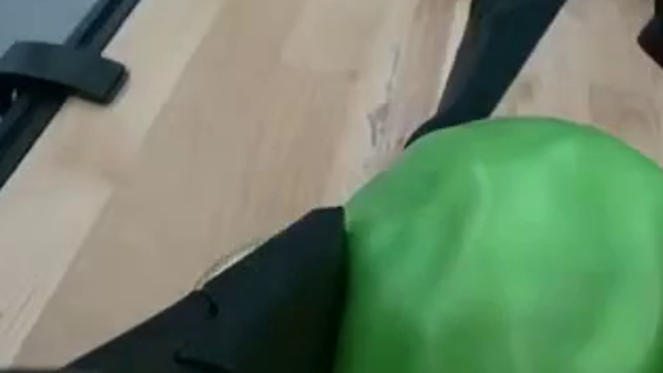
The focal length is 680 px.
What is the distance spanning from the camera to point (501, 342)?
0.282 feet

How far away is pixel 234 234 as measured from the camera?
1.073ft

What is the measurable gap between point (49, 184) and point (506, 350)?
0.289m

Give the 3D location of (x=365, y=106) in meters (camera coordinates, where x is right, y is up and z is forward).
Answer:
(0.020, 0.045, 0.384)

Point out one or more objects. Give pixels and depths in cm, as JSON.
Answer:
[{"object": "fruit", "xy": [375, 258], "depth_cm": 10.0}]

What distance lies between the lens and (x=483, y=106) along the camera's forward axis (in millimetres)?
138

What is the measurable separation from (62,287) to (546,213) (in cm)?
25.5

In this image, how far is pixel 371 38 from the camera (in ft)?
1.374

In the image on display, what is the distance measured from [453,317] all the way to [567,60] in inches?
14.98

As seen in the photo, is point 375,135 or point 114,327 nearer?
point 114,327

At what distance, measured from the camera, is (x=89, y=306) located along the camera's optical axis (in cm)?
30.0

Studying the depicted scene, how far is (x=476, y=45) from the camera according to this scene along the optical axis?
5.50 inches

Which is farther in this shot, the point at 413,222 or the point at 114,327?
the point at 114,327

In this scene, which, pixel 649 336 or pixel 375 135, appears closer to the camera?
pixel 649 336

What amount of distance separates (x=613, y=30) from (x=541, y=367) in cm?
42.7

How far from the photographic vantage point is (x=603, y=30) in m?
0.451

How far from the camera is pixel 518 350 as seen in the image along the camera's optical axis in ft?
0.281

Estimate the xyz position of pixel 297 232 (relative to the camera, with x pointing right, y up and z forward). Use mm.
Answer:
(-4, -6, 96)
